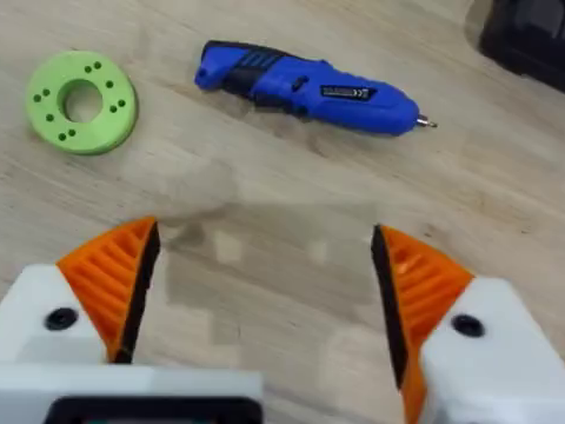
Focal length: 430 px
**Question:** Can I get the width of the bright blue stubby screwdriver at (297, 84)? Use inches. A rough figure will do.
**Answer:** 2

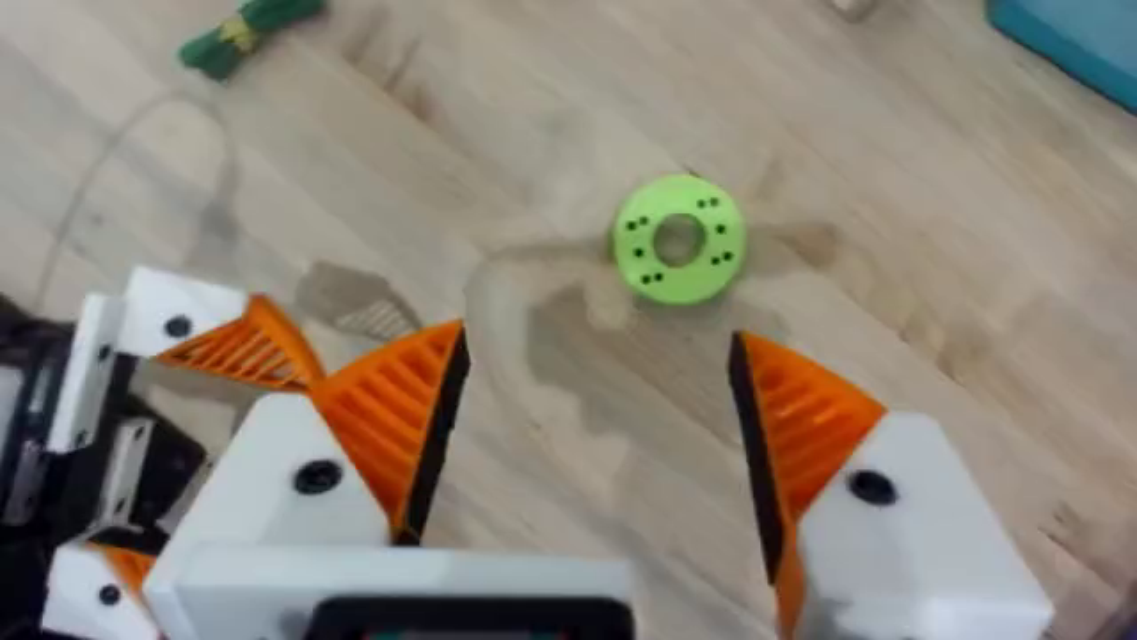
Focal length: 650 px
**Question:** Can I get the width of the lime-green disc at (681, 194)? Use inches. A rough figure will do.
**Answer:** 3

